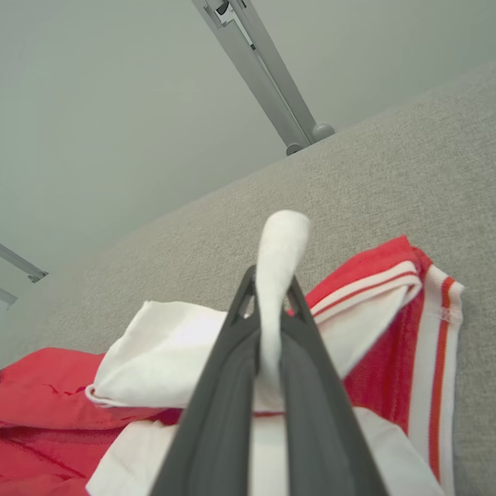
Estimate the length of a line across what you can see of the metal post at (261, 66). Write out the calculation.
Actual size ≈ 7.1 cm
Endpoints: (243, 79), (279, 56)
Size in the image = √((279 - 243)² + (79 - 56)²) = 43 px
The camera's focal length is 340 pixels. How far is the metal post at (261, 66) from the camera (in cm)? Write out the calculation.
Depth = focal length · actual size / size in the image = 340 · 7.1 / 43 = 56.1 cm
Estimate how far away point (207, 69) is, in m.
0.584
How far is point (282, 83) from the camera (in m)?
0.592
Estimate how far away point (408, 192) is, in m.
0.215
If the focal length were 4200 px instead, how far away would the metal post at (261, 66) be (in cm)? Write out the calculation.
Depth = focal length · actual size / size in the image = 4200 · 7.1 / 43 = 693.5 cm
